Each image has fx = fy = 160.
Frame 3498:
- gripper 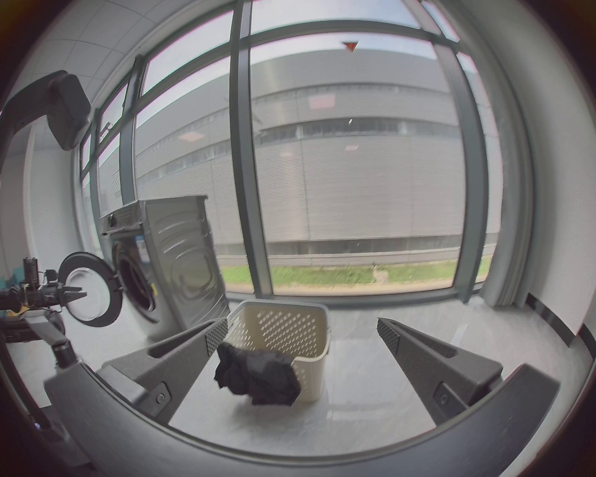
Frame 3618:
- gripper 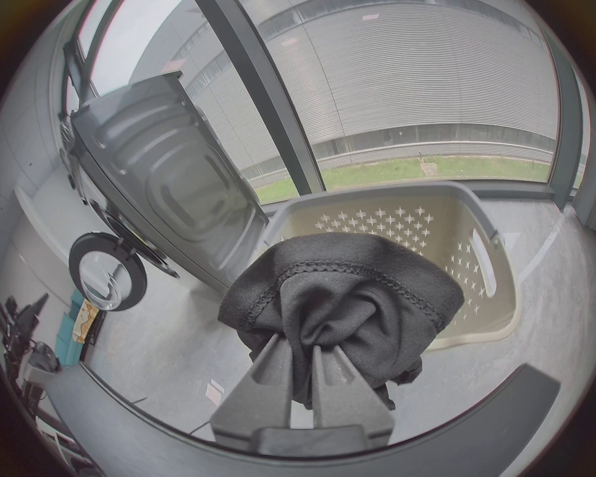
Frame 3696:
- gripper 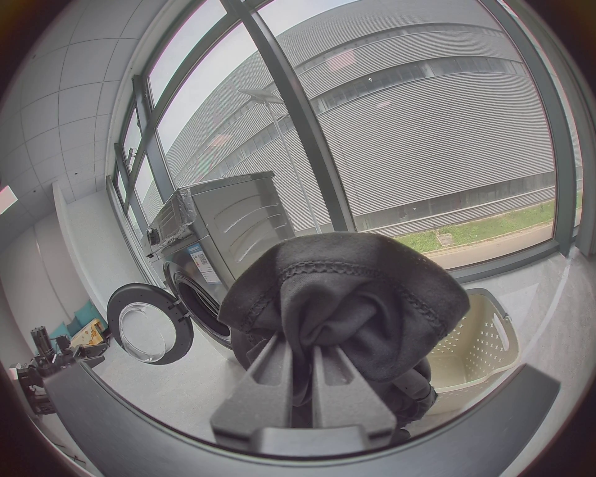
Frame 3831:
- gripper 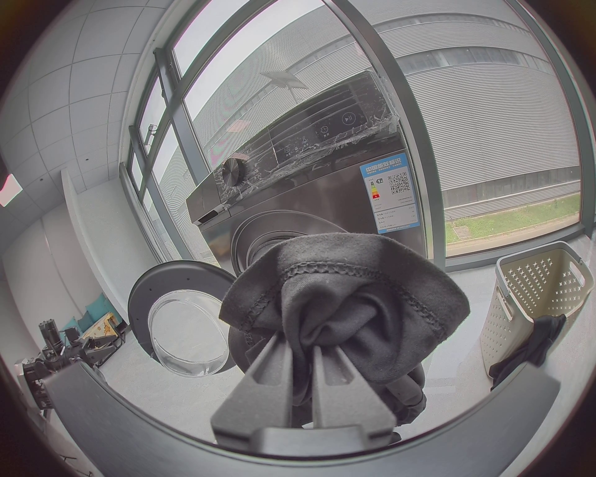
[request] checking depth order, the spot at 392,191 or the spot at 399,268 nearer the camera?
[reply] The spot at 399,268.
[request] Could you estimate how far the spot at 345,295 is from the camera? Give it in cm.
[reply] 6.3 cm.
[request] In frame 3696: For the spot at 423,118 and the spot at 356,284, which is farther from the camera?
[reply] The spot at 423,118.
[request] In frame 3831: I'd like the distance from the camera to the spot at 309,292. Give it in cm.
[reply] 6.2 cm.
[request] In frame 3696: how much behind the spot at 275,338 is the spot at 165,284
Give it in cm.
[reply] 54.3 cm.
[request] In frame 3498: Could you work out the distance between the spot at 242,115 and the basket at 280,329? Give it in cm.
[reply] 117.1 cm.
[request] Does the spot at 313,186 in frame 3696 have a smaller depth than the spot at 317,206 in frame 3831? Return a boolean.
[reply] False
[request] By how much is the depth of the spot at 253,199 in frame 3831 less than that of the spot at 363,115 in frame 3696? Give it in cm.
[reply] 26.2 cm.
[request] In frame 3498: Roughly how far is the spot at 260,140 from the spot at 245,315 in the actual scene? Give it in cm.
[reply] 98.3 cm.
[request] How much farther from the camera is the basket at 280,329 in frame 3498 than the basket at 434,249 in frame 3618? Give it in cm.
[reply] 37.4 cm.
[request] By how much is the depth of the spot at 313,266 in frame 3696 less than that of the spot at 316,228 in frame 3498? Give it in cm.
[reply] 93.5 cm.
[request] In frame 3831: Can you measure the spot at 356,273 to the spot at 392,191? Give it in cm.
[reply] 19.7 cm.
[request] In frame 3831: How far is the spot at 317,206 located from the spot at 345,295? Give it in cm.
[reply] 22.1 cm.
